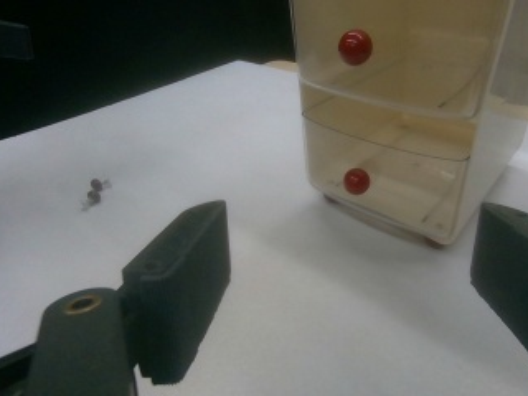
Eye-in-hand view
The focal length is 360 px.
> I'm curious how wide the small red bead at pixel column 355, row 40 is.
16 mm.
> How far is the white table sheet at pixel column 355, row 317 from where the picture was taken?
216 mm.
> What distance is the small red bead at pixel column 355, row 40 from the camera at?
177 mm.
